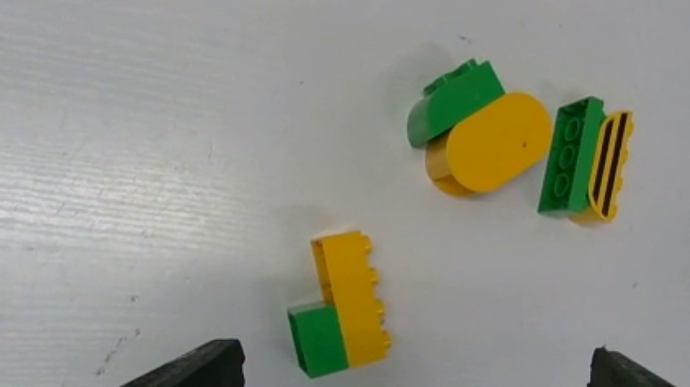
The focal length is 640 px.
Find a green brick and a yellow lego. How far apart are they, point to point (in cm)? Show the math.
Green brick: pixel (574, 142), depth ~ 35.3 cm
Yellow lego: pixel (506, 136), depth ~ 32.7 cm
Difference in the image plane ~ 4.1 cm
Depth difference = 35.3 - 32.7 = 2.6 cm
Distance = sqrt(difference in the image plane**2 + depth difference**2) = sqrt(4.1**2 + 2.6**2) = 4.9 cm
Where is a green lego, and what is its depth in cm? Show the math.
Position in the image: (468, 87)
Opposite edges: (408, 127), (492, 72)
Size in pixels = sqrt((492 - 408)**2 + (127 - 72)**2) = 100 px
Actual size ~ 5.1 cm
Depth = focal length * actual size / size in pixels = 640 * 5.1 / 100 = 32.6 cm
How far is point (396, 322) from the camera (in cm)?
34.4
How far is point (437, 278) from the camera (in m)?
0.351
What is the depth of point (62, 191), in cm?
28.6
